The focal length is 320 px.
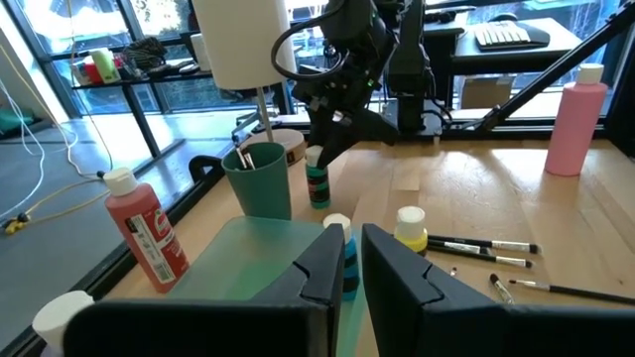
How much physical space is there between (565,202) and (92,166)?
3.56m

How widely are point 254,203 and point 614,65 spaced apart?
659 mm

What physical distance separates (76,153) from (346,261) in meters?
4.01

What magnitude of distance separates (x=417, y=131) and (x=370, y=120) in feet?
1.00

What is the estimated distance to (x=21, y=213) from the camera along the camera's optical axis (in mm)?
2356

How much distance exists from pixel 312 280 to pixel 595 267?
42.3 centimetres

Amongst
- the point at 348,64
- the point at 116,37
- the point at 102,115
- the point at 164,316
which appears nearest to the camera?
the point at 164,316

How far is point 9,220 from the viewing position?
2289 mm

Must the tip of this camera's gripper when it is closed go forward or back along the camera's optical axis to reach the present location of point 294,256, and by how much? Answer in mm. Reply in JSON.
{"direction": "forward", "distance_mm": 300}

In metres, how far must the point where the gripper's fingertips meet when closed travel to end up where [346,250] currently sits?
0.22

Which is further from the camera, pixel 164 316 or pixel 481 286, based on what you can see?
pixel 481 286

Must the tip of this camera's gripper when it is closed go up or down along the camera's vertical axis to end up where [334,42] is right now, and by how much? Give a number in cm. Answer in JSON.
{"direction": "up", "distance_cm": 18.4}

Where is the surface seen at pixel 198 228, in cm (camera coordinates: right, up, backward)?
(-19.4, -7.5, -51.2)

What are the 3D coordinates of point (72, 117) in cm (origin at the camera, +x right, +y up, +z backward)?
(-334.1, 86.8, -428.6)

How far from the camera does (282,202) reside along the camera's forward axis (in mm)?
439

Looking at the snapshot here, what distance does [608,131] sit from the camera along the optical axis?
572mm

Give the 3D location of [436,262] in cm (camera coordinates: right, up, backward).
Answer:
(14.0, -9.8, -38.8)

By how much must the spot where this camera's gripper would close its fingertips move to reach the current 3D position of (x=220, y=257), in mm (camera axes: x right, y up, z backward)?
(-132, -74, -283)

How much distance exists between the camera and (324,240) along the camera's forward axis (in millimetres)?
90

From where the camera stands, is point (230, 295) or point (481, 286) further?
point (230, 295)

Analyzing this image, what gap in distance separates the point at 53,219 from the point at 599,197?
2.94m

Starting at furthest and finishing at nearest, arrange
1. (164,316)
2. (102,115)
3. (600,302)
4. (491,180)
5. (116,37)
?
(102,115) → (116,37) → (491,180) → (600,302) → (164,316)

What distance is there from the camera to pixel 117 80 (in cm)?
214.1

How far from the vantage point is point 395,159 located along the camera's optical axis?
0.62 m

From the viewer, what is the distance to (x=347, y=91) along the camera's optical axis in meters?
0.43

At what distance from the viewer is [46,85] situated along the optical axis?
3974mm

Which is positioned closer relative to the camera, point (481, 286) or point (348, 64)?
point (481, 286)
